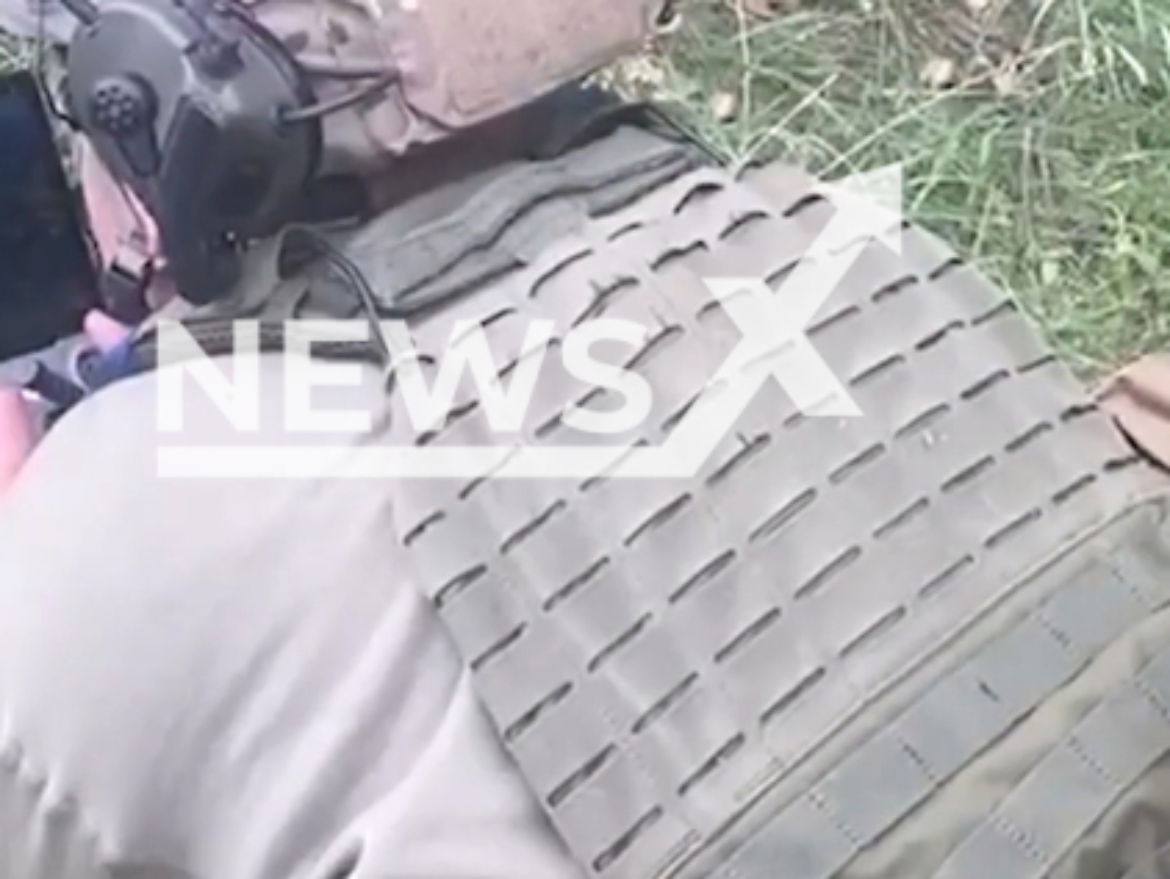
the headset ear cup range from camera - 146 cm
depth at the drone remote controller - 177 cm
the spot at pixel x=988, y=142 distance from lens - 230 cm
